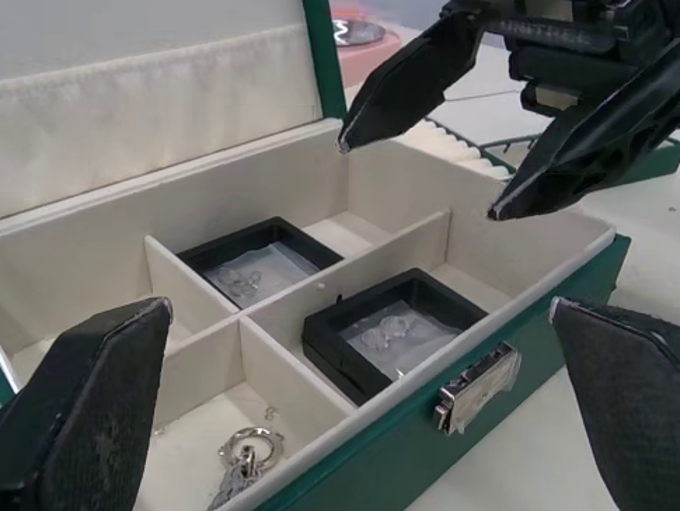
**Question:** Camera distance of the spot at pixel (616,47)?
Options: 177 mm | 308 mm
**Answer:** 177 mm

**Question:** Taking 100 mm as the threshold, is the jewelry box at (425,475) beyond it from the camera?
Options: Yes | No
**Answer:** Yes

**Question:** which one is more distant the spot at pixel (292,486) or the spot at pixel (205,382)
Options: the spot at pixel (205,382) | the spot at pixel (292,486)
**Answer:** the spot at pixel (205,382)

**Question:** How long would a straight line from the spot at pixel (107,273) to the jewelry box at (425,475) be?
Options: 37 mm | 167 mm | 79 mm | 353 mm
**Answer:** 167 mm

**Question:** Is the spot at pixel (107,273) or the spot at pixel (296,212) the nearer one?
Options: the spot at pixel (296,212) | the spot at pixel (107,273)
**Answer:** the spot at pixel (107,273)

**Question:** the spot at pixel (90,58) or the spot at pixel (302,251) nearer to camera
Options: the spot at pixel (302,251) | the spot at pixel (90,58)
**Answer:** the spot at pixel (90,58)

